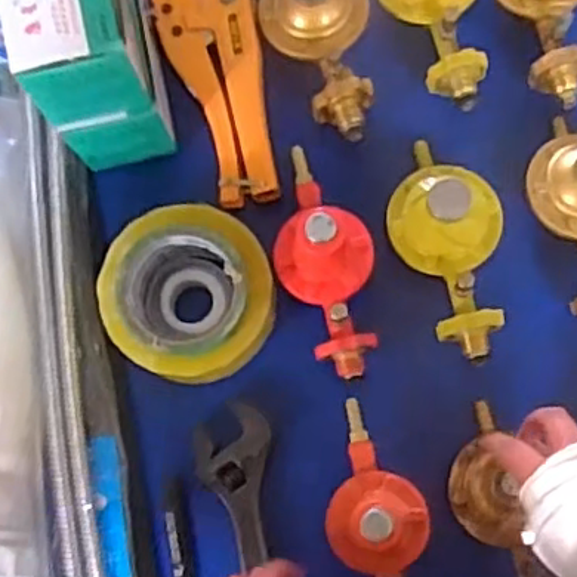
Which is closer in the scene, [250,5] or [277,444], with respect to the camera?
[277,444]

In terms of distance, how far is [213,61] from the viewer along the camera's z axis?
695mm

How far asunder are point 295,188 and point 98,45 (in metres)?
0.18

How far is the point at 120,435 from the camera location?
641mm

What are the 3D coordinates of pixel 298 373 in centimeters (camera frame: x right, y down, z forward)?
(0.8, 6.6, 63.7)

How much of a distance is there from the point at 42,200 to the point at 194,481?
0.25 meters

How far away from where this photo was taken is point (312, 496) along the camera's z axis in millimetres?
621

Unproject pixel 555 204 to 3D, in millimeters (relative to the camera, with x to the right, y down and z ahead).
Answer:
(198, -60, 632)

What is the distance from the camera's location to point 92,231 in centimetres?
69.8

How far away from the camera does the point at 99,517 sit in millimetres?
624

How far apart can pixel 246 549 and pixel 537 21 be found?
463mm

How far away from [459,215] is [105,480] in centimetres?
32.5

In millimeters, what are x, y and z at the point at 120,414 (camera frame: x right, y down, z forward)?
(-128, 98, 645)

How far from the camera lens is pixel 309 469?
62.6 centimetres

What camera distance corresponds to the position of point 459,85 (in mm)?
666

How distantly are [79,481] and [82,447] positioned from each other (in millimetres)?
26

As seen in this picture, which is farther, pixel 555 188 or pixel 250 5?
pixel 250 5

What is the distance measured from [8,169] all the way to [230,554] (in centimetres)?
34.1

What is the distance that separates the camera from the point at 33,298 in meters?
0.66

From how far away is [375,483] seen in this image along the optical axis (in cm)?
58.1
